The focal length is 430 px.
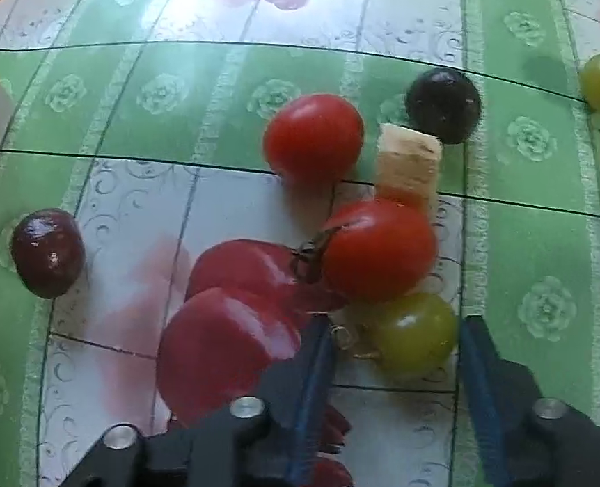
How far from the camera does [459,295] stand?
134 millimetres

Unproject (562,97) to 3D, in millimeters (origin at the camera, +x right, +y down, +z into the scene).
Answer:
(115, -66, 157)

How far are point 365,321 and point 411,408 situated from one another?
3.3cm

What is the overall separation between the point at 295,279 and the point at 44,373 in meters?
0.10

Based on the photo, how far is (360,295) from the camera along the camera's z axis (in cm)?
11.8

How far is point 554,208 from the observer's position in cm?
14.2

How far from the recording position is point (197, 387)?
0.13 m

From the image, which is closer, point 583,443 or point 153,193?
point 583,443

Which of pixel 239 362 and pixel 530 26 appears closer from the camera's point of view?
pixel 239 362

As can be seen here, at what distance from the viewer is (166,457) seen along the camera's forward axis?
76mm

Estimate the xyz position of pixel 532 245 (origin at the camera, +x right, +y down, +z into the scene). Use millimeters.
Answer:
(83, 1, 138)

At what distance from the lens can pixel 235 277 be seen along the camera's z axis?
5.47 inches

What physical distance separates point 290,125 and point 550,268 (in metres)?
0.10

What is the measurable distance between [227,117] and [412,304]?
0.10m

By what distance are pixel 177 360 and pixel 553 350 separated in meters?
0.13

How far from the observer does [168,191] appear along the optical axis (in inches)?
5.87

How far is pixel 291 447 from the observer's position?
76 mm

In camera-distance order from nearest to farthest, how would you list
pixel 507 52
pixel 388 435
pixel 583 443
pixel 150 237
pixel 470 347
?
pixel 583 443, pixel 470 347, pixel 388 435, pixel 150 237, pixel 507 52

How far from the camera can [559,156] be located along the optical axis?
0.485 ft

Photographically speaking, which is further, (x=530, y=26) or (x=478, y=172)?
(x=530, y=26)

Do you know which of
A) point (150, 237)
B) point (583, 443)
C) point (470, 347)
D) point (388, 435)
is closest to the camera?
point (583, 443)

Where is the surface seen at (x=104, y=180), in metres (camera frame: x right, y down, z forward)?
(-0.076, -0.023, 0.152)

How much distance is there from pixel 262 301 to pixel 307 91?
81 mm
